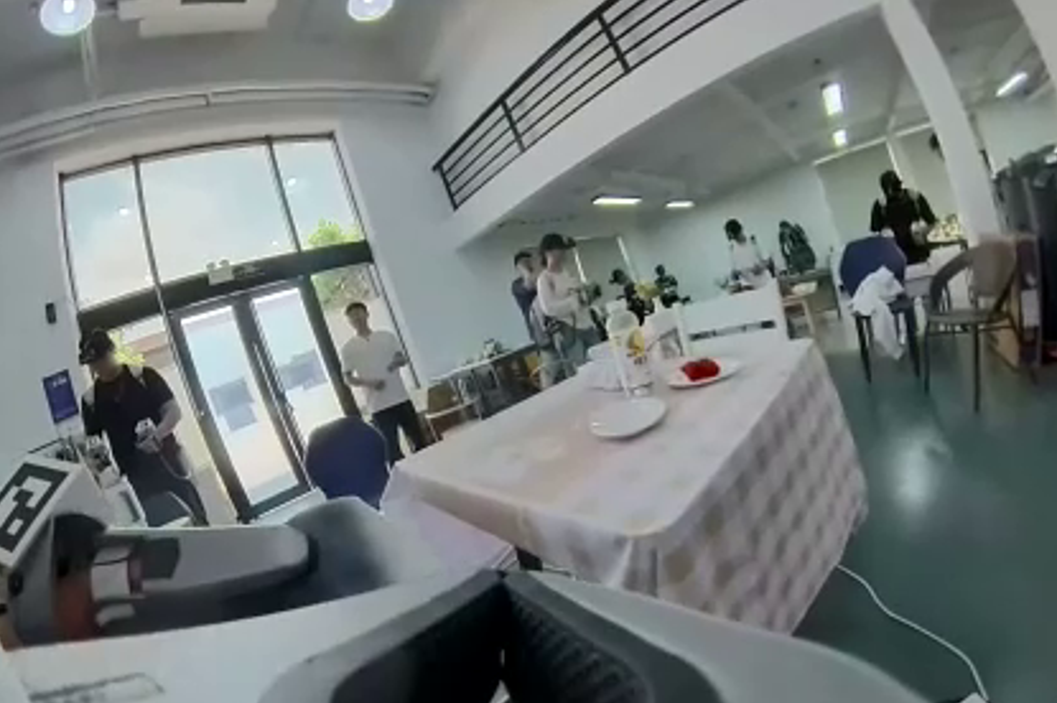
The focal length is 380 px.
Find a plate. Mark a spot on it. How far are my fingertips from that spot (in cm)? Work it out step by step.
Where the fingertips would meet: at (483, 560), depth ≈ 10.7 cm
Plate: at (622, 418), depth ≈ 60.0 cm
Ahead = object depth − fingertip depth = 60.0 − 10.7 = 49.3 cm
Right of the fingertips ≈ 19.2 cm
Down from the fingertips ≈ 1.1 cm
Total distance = √(ahead² + right² + down²) = √(49.3² + 19.2² + 1.1²) = 52.9 cm
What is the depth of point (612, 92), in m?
2.999
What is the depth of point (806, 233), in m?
3.827
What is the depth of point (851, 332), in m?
3.028
